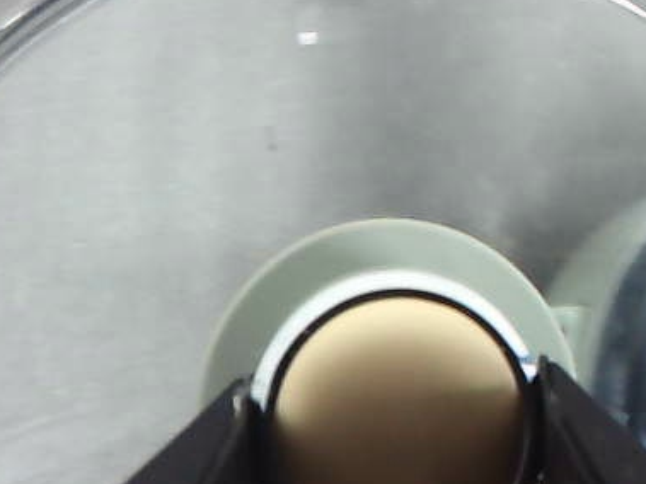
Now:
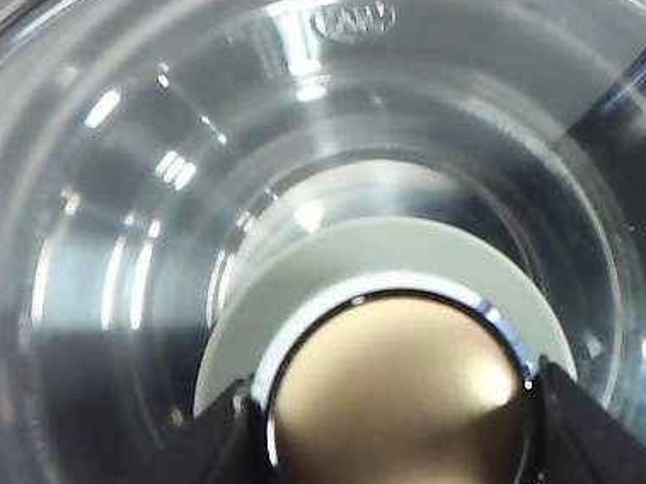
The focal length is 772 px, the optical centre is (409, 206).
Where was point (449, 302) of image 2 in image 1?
moved
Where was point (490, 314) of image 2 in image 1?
moved
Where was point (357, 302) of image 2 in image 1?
moved
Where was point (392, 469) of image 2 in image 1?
moved
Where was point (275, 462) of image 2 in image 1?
moved
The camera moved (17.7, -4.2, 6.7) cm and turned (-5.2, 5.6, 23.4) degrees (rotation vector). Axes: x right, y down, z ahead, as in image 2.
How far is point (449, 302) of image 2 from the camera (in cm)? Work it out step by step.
Match in image 1: it moved, so can't triangulate
Depth: about 11.0 cm
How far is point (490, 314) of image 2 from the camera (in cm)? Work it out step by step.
Match in image 1: it moved, so can't triangulate
Depth: about 11.0 cm
